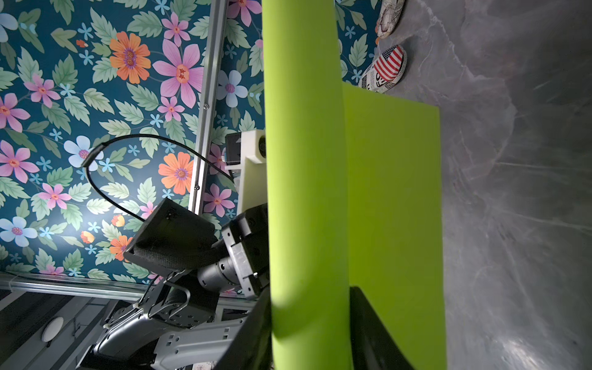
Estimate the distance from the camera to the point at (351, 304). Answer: 0.074 metres
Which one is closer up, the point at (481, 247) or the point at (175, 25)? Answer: The point at (481, 247)
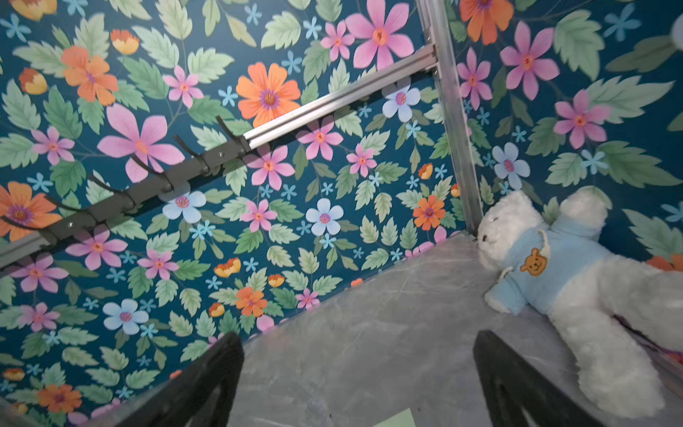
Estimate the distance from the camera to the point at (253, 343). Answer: 0.589 metres
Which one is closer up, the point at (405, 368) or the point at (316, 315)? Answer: The point at (405, 368)
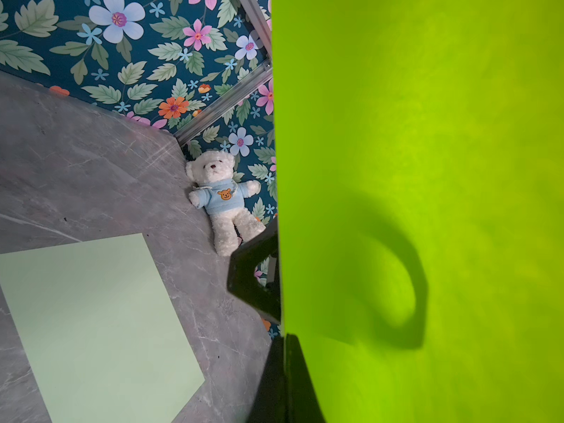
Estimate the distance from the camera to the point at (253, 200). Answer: 0.804 metres
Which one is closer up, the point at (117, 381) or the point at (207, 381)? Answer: The point at (117, 381)
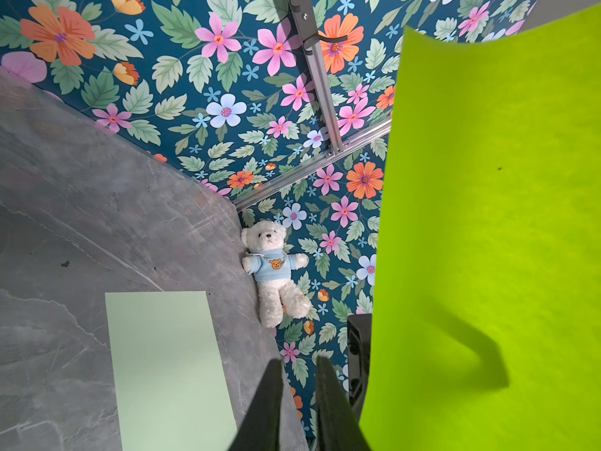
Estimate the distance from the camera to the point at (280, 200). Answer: 0.922 metres
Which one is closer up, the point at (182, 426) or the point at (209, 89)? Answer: The point at (182, 426)
